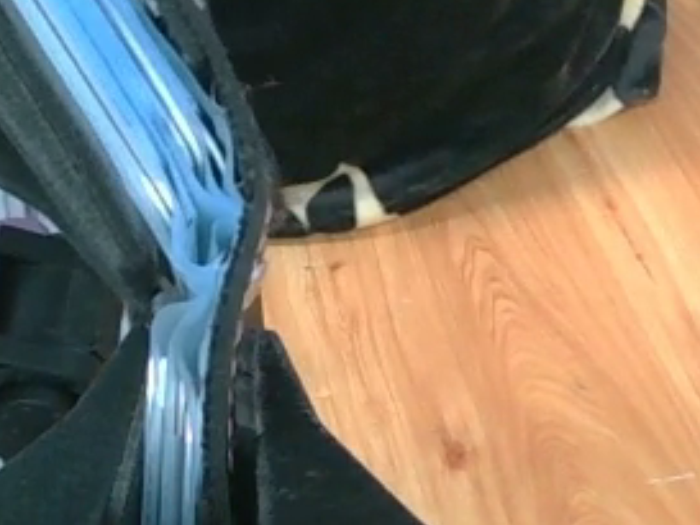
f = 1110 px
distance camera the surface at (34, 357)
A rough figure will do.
0.45 meters
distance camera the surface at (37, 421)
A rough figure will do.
0.46 meters
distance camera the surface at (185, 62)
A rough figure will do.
0.13 meters
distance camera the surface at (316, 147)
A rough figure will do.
0.60 meters
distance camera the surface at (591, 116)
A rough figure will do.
0.67 meters
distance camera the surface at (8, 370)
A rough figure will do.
0.45 meters
